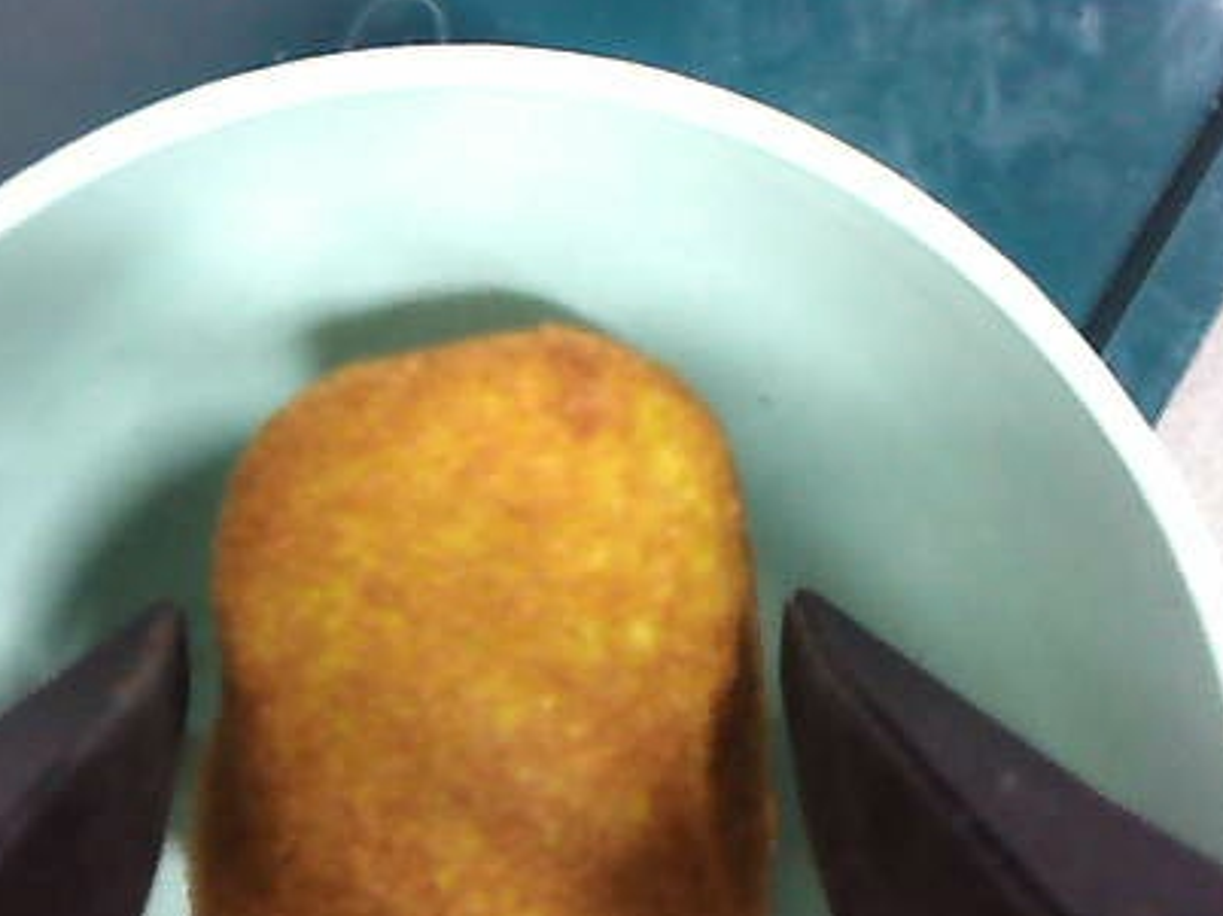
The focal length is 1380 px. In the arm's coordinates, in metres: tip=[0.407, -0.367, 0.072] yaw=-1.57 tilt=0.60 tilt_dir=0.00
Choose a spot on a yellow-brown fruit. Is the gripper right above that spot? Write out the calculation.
Yellow-brown fruit: pixel (482, 792)
Going straight down, the gripper lands at: (499, 638)
Error right in the image ~ -0.001 m
Error up in the image ~ -0.012 m
Image right, in the arm's axes = (cos(yaw), sin(yaw)) = (cos(-1.57), sin(-1.57)) = (0.001, -1.000)
Image up, in the arm's axes = (-sin(yaw), cos(yaw)) = (1.000, 0.001)
Move = error right * image right + error up * image up = -0.001 * (0.001, -1.000) + (-0.012) * (1.000, 0.001) = (-0.012, 0.001) m
Goal = tip + move = (0.407, -0.367) + (-0.012, 0.001) = (0.395, -0.366) m
Distance to move = sqrt((-0.012)**2 + 0.001**2) = 0.012 m
Lined up (within 0.02 m)? 0.012 < 0.02, so yes
